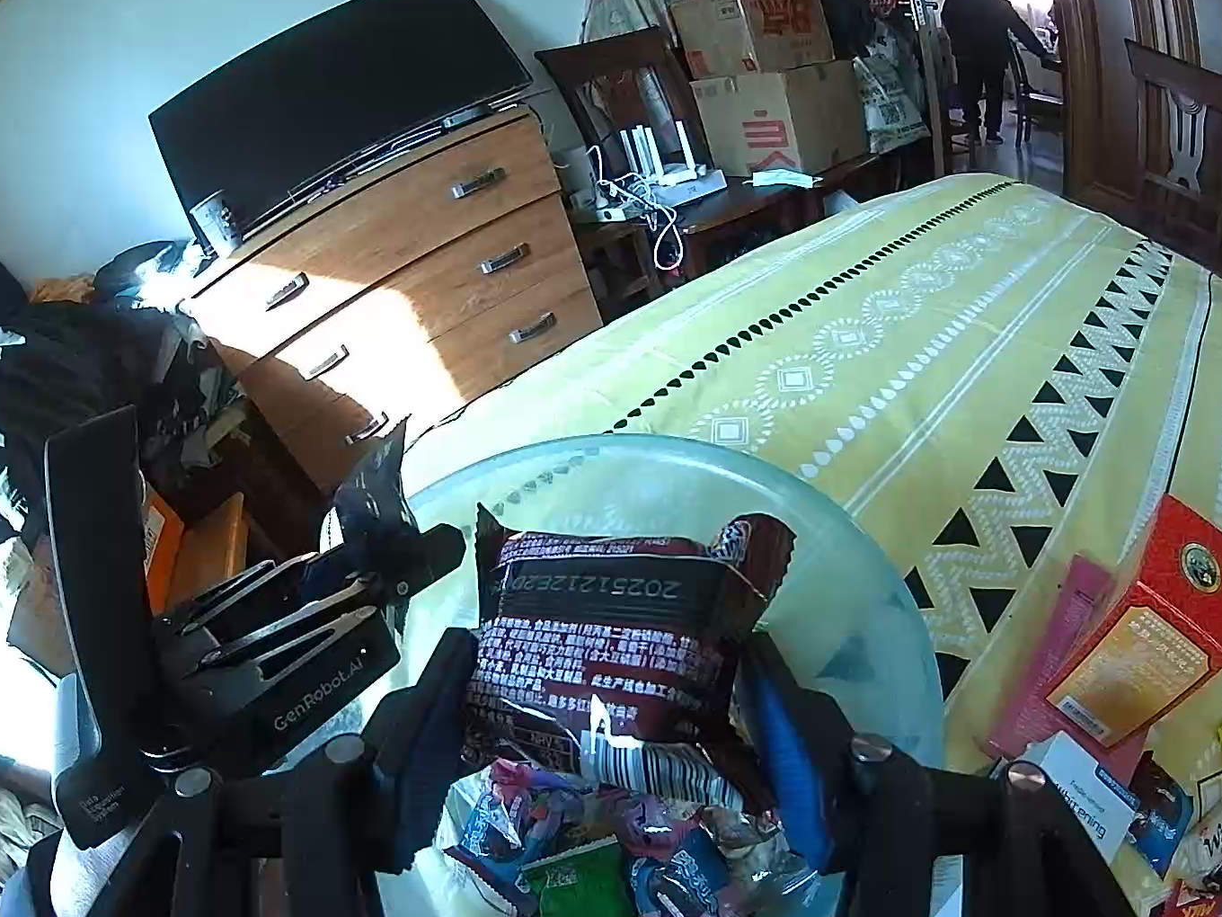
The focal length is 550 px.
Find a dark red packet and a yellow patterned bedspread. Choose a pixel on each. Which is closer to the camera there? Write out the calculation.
Dark red packet: at (627, 631), depth ≈ 10.0 cm
Yellow patterned bedspread: at (981, 363), depth ≈ 47.0 cm
Comparison: 10.0 < 47.0
Closer: dark red packet
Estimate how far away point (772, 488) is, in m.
0.303
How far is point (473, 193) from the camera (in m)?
0.934
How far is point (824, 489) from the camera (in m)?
0.429
